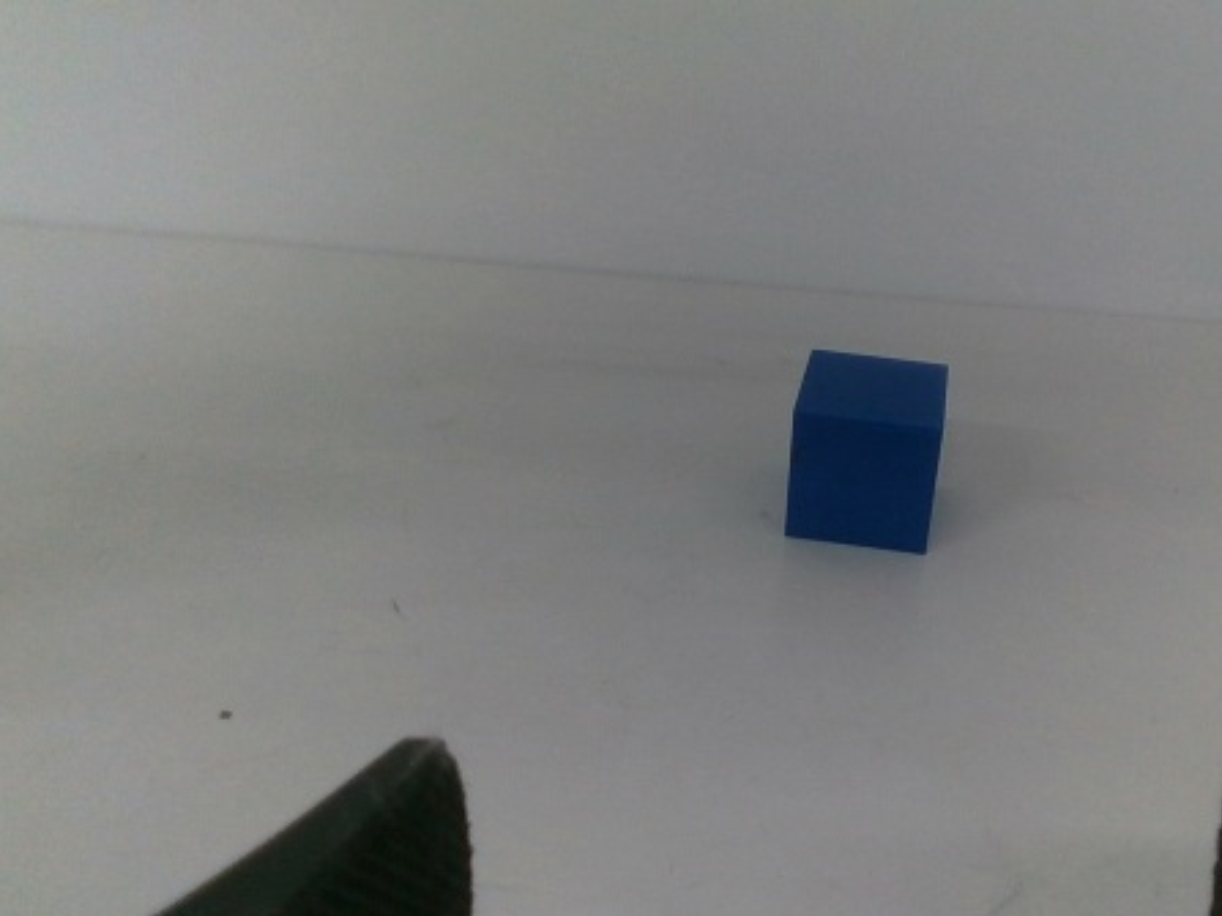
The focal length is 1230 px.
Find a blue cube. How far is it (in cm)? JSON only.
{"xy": [867, 422], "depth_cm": 41.5}
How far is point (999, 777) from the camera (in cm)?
34.1
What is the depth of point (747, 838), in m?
0.32
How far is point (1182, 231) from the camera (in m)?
0.63
